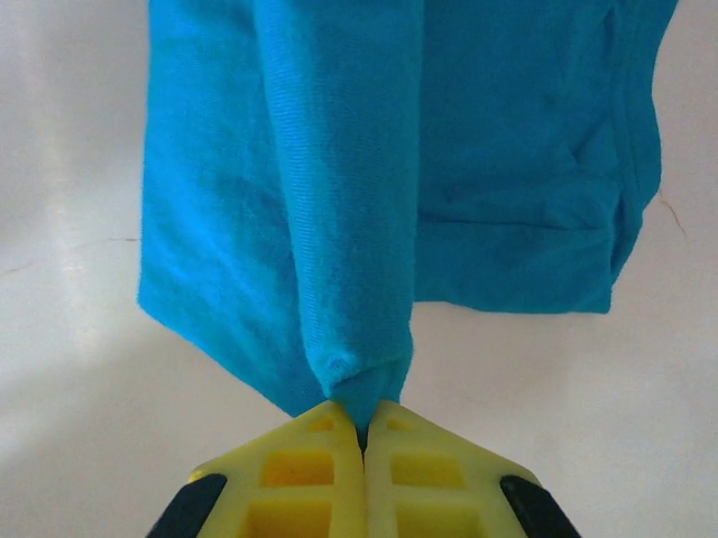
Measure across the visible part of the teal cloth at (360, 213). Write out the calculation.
Physical size ≈ 23.9 cm
Endpoints: (143, 213), (641, 213)
Size in pixels = 641 − 143 = 498 px
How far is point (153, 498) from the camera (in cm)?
22.5
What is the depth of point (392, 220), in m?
0.10
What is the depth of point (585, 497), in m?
0.25
